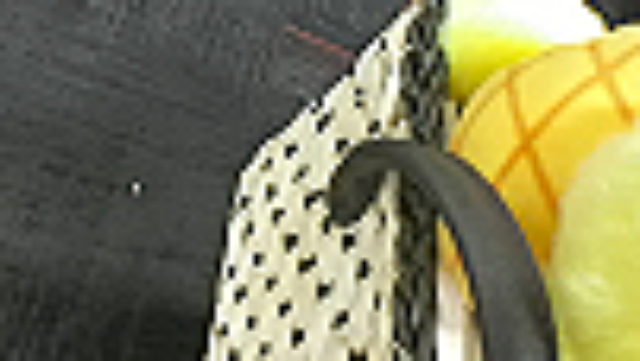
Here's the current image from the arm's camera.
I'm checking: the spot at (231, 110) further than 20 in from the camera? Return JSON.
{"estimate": true}
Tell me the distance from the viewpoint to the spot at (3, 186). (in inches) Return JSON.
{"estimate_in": 25.8}
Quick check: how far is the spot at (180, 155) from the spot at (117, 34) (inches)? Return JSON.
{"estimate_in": 6.5}
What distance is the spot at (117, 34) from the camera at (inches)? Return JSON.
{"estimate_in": 28.9}
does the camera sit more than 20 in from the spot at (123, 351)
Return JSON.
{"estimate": true}
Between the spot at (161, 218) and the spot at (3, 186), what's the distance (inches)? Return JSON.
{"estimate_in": 6.6}
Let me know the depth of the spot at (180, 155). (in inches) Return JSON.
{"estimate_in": 29.5}
